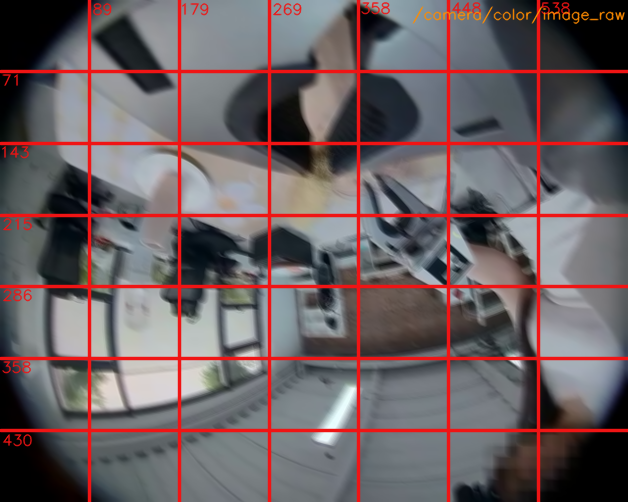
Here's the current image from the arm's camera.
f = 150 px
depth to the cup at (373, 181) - 0.6 feet.
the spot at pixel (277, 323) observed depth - 9.6 feet.
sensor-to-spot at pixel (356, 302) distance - 10.3 feet.
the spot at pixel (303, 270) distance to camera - 1.7 feet.
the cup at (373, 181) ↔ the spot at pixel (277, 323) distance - 11.0 feet.
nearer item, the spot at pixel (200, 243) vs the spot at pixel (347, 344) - The spot at pixel (200, 243).
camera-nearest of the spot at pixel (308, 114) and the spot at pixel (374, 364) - The spot at pixel (308, 114).
